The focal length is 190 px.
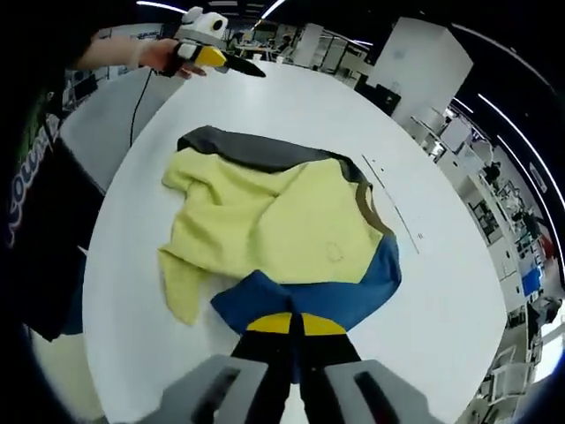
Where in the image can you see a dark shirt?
(35, 177)

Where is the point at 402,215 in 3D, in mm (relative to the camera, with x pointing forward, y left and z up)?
(350, -232, 22)

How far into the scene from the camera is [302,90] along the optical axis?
686 millimetres

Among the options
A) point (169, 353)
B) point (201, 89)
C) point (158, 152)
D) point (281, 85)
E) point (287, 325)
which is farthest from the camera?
point (281, 85)

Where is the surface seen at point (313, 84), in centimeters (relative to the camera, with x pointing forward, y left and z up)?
(85.7, -11.9, 82.7)

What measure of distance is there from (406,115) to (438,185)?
2.19 meters

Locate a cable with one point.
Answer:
(133, 116)

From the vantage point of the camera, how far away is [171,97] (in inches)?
16.19

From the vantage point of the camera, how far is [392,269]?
249 millimetres

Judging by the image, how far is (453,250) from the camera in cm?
35.6

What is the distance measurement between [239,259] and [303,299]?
0.08 meters

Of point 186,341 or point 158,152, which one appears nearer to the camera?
point 186,341

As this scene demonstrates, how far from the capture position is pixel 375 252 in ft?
0.86

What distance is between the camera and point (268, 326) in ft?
0.28

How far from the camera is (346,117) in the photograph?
0.61m

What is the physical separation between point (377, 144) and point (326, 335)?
62.0cm

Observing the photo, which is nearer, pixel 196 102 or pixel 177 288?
pixel 177 288

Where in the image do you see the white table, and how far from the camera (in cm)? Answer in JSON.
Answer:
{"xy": [441, 291], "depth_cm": 26.6}

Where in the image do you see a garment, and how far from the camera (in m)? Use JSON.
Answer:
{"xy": [274, 222], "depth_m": 0.227}

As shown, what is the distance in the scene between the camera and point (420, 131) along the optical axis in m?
1.91

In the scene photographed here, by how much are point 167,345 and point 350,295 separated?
0.21 m
